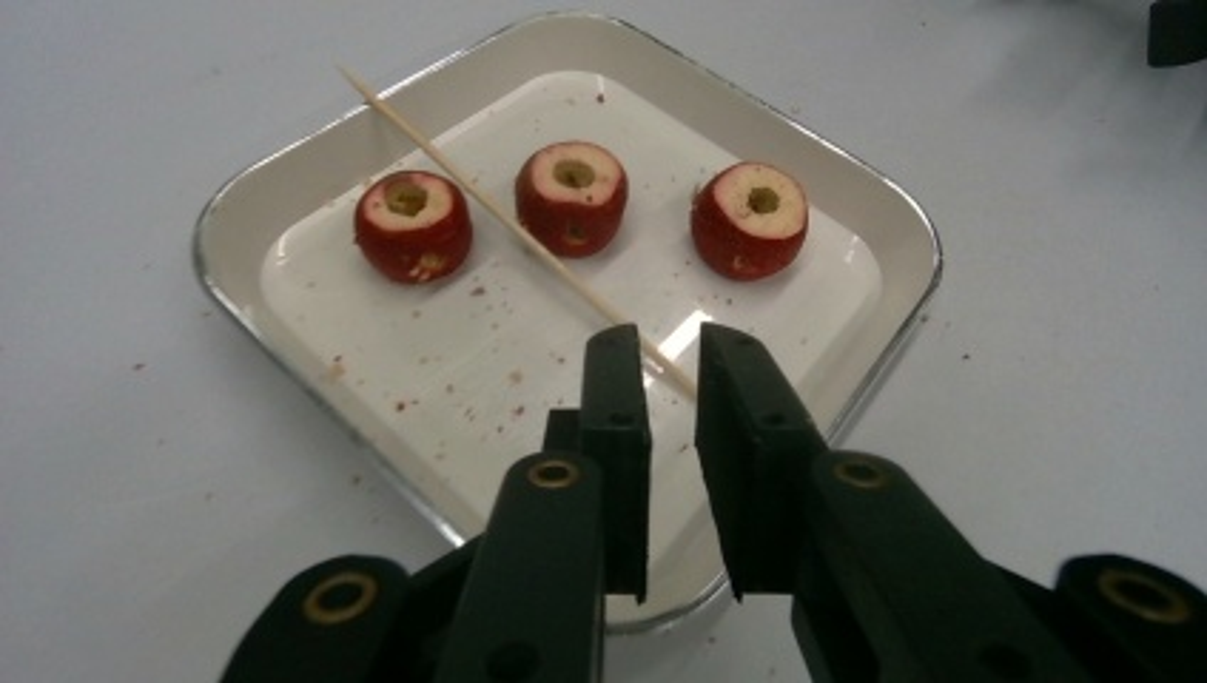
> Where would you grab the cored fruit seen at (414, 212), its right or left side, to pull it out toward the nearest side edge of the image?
left
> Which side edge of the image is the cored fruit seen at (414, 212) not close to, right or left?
right
